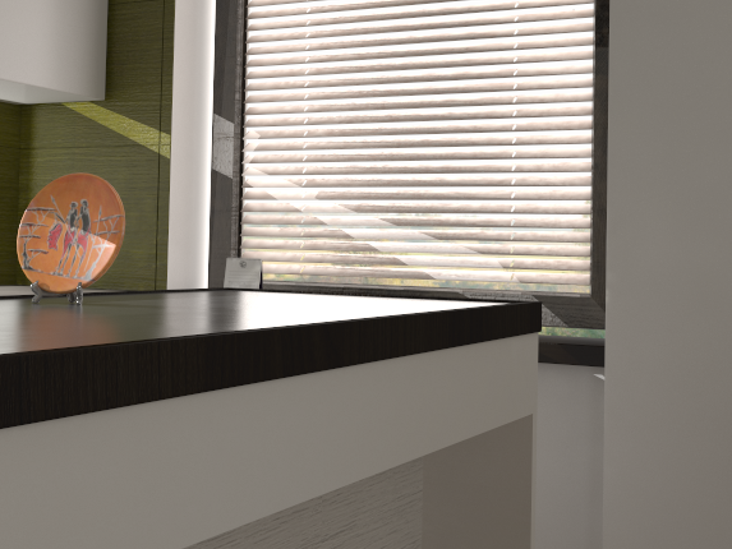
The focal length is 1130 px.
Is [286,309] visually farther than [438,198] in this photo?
No

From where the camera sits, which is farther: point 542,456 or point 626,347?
point 542,456

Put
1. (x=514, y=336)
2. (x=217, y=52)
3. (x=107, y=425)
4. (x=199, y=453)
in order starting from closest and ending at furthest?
(x=107, y=425)
(x=199, y=453)
(x=514, y=336)
(x=217, y=52)

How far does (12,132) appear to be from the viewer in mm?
3344

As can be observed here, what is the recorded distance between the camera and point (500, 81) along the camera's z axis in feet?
43.1

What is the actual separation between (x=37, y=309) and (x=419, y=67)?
174cm

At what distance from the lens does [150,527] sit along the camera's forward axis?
3.33 ft

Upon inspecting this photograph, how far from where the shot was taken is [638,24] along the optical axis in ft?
8.08

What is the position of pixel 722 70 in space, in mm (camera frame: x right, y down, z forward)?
(747, -429, 2388)

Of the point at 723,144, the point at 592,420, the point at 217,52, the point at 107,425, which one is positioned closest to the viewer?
the point at 107,425

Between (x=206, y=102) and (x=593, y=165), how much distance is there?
3.83 feet

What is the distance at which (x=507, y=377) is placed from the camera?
189 centimetres

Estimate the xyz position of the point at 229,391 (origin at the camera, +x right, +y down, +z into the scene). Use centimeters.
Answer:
(-14, 11, 112)

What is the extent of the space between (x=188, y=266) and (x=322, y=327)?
201 centimetres

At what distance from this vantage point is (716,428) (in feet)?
7.90

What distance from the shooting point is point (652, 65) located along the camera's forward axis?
96.4 inches

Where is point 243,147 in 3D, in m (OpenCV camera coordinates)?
(-0.36, -0.37, 3.26)

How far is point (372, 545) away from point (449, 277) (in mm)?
1168

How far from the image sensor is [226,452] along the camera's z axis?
3.69 ft

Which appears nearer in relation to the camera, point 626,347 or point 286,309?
point 286,309

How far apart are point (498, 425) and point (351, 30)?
1.58m

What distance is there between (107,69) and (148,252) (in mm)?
552

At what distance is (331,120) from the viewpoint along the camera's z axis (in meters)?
3.13
